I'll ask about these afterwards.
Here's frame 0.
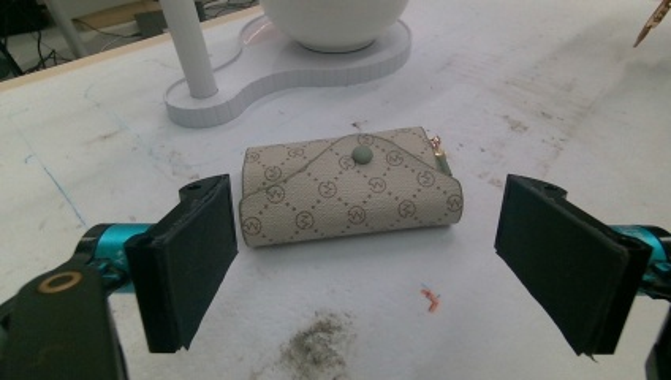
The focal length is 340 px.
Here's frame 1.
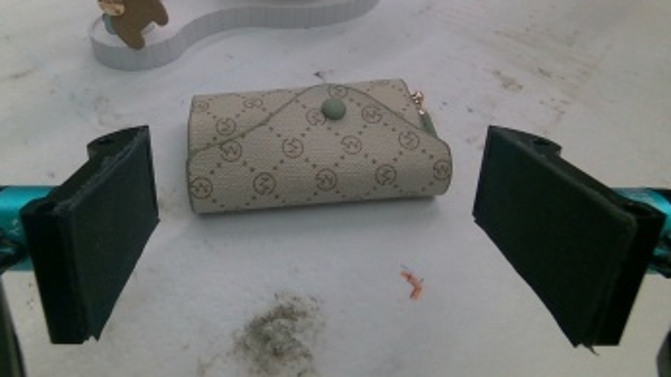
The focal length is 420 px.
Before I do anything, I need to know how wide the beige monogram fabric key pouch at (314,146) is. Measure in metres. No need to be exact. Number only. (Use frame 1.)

0.05

